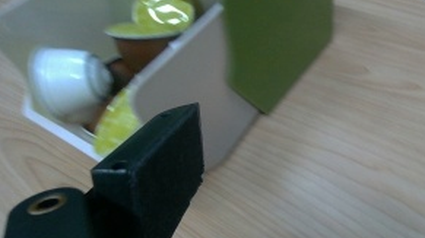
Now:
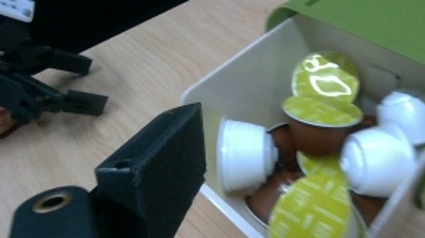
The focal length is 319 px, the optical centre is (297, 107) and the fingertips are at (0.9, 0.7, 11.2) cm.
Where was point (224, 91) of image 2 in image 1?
[42, 23]
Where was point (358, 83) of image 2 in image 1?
[193, 10]
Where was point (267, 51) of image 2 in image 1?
out of view
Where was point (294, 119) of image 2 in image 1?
[115, 37]
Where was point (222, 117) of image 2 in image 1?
[39, 46]
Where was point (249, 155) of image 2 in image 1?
[69, 75]
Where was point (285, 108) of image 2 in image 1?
[107, 31]
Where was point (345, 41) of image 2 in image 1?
out of view
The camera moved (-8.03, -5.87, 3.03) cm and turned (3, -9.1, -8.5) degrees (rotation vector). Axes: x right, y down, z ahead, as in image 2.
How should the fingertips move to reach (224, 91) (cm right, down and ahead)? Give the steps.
Match in image 1: (42, 23)
Lens distortion: small
Without the rotation = (42, 23) rotated by (-3, 9.1, 8.5) degrees = (131, 19)
Disparity in x = 131 − 224 = -93 px
Pixels from centre = 131 − 297 = -166 px
Depth = (focal length × move right − pixels from centre × move ahead) / disparity = (319 × (-8.03) − (-166) × 3.03) / (-93) = (-2561.57 − (-502.98)) / (-93) = -2058.59 / (-93) = 22.1 cm
Right of the camera = (x − centre x) × depth / focal length = (224 − 297) × 22.1 / 319 = -5.1 cm
Down from the camera = (y − centre y) × depth / focal length = (91 − 107) × 22.1 / 319 = -1.1 cm
From the fingertips = (right, down, depth) − fingertips = (-5.1, -1.1, 22.1) − (0.9, 0.7, 11.2) = (-6.0, -1.8, 10.9) cm
Is that point where the fingertips would close? no
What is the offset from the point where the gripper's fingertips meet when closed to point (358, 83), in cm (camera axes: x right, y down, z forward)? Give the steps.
Match in image 1: (193, 10)
Lens distortion: small
Without the rotation = (193, 10) rotated by (-3, 9.1, 8.5) degrees = (261, 21)
Disparity in x = 261 − 358 = -97 px
Pixels from centre = 261 − 297 = -36 px
Depth = (focal length × move right − pixels from centre × move ahead) / disparity = (319 × (-8.03) − (-36) × 3.03) / (-97) = (-2561.57 − (-109.08)) / (-97) = -2452.49 / (-97) = 25.3 cm
Right of the camera = (x − centre x) × depth / focal length = (358 − 297) × 25.3 / 319 = 4.8 cm
Down from the camera = (y − centre y) × depth / focal length = (83 − 107) × 25.3 / 319 = -1.9 cm
From the fingertips = (right, down, depth) − fingertips = (4.8, -1.9, 25.3) − (0.9, 0.7, 11.2) = (3.9, -2.6, 14.1) cm
Is that point where the fingertips would close? no
